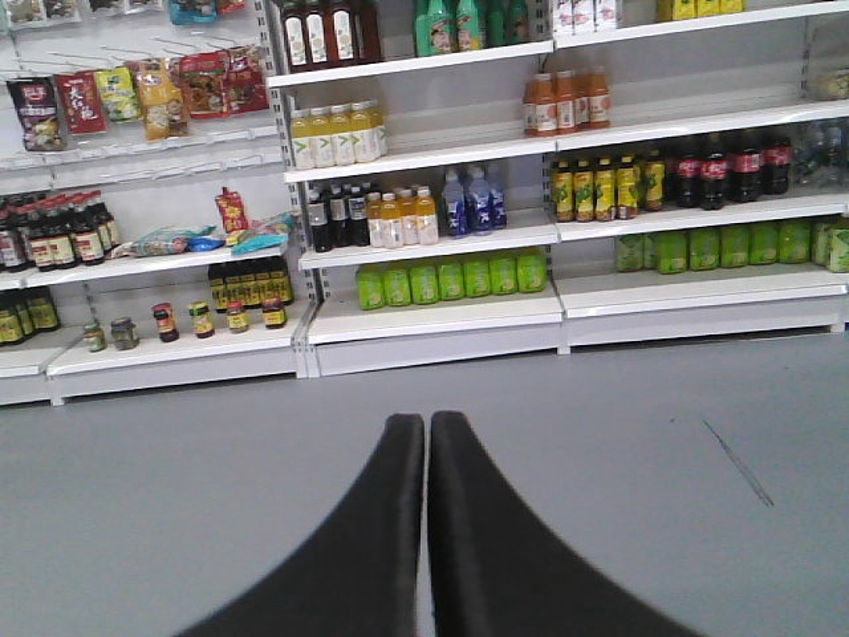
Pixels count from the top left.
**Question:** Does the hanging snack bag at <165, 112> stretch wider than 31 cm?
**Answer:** Nope.

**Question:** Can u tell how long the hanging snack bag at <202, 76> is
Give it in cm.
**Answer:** 22.1 cm.

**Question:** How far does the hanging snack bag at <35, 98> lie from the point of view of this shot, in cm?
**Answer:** 236.0 cm.

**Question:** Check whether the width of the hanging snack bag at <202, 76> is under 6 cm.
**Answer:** Nope.

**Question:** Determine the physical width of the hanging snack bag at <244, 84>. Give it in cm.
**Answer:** 14.2 cm.

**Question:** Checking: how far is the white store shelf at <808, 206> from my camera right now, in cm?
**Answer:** 211.2 cm.

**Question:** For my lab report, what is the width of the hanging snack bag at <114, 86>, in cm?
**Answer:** 12.6 cm.

